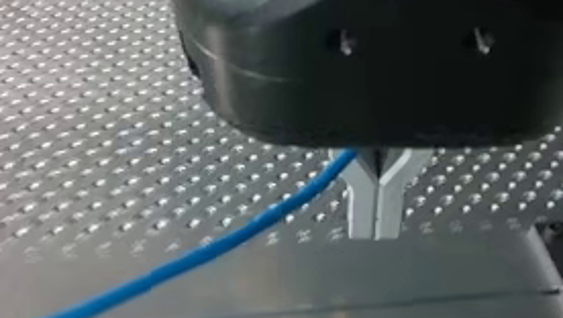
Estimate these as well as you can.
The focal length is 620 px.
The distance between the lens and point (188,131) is 46.0 centimetres.
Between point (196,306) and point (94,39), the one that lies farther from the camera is point (94,39).
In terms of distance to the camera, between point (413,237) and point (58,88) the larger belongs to point (58,88).
